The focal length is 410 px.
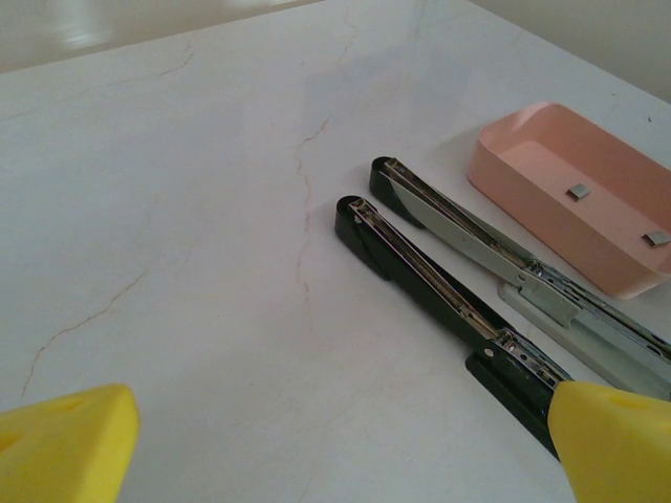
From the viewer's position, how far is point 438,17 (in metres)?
0.594

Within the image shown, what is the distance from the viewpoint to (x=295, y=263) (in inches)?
11.50

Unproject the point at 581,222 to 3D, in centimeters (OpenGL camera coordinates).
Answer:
(17.8, 2.0, -29.7)

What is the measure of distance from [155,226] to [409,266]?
0.594 ft

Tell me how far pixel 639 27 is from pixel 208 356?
688mm

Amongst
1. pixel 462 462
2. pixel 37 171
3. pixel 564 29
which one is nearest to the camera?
pixel 462 462

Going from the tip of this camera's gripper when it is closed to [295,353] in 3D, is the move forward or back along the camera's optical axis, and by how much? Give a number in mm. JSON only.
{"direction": "forward", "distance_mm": 158}

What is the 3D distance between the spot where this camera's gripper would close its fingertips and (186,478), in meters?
0.155

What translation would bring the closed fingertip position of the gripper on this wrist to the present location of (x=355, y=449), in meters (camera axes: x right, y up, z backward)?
(0.009, -0.072, -0.129)

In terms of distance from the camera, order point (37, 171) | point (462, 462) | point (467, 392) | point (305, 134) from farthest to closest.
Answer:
point (305, 134)
point (37, 171)
point (467, 392)
point (462, 462)

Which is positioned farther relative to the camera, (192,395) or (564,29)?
(564,29)

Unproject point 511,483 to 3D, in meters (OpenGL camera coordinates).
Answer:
(0.095, -0.126, -0.221)

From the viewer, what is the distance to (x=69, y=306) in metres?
0.249

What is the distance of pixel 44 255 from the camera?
26.8 centimetres

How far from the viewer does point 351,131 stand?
0.396m

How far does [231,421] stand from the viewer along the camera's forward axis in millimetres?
222

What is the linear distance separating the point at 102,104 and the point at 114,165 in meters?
0.086

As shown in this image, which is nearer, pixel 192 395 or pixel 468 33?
pixel 192 395

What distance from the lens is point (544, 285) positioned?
27.4cm

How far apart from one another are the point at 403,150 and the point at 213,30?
0.913 ft

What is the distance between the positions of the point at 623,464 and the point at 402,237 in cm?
21.9

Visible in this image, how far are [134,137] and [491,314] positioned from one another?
1.034 ft

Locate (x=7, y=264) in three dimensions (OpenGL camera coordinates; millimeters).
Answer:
(-210, -9, -261)

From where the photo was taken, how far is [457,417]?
0.240 meters

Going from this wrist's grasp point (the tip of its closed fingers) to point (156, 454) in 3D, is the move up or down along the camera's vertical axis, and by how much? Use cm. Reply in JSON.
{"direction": "down", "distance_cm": 6.9}

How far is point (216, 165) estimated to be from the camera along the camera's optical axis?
13.46 inches

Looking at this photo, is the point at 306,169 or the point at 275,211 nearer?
the point at 275,211
